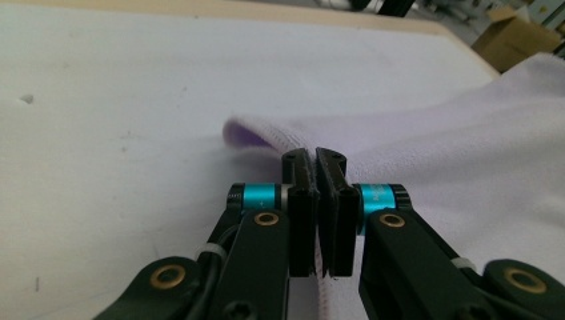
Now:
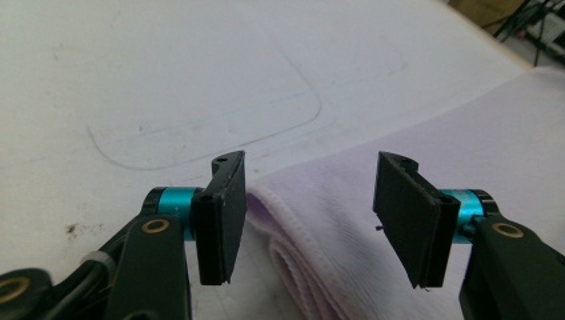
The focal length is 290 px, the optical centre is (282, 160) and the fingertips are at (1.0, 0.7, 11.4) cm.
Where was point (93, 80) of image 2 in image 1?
[160, 179]
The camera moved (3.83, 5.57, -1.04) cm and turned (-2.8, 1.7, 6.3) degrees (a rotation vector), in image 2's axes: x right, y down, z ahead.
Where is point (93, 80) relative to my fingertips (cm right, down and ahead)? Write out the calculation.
In image 1: (160, 179)
Lens distortion: small
Corrected for the turn = (160, 179) rotated by (2.8, -1.7, -6.3) degrees = (152, 179)
Shift in y = 179 - 80 = 99 px
Pixels from centre = 179 - 160 = 19 px
Depth = (focal length · move down - pixels from centre · move ahead) / shift = (290 · 5.57 - 19 · (-1.04)) / 99 = (1615.3 - (-19.76)) / 99 = 1635.06 / 99 = 16.5 cm
Right of the camera = (x - centre x) · depth / focal length = (93 - 282) · 16.5 / 290 = -10.8 cm
Down from the camera = (y - centre y) · depth / focal length = (80 - 160) · 16.5 / 290 = -4.6 cm
From the fingertips = (right, down, depth) - fingertips = (-10.8, -4.6, 16.5) - (1.0, 0.7, 11.4) = (-11.8, -5.3, 5.1) cm
Between the fingers? no
